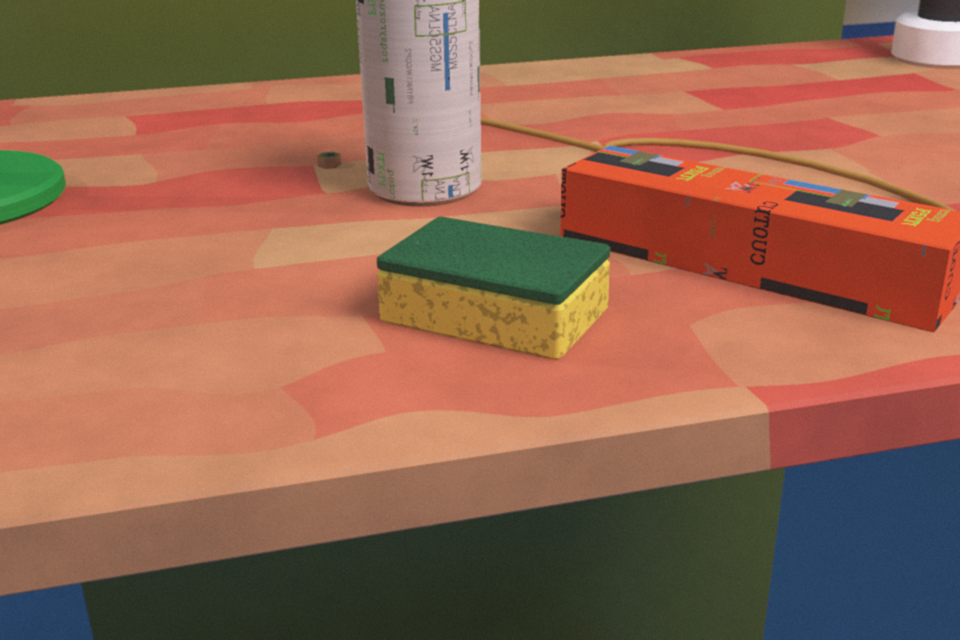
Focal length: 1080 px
The camera's distance to pixel <764, 221> comes out to 482mm.
Comparing how far the nut at pixel <329, 160> and the box at pixel <769, 233> are from the camera, the farther is the nut.
The sponge at pixel <495, 285> has a depth from the camera of 434mm.
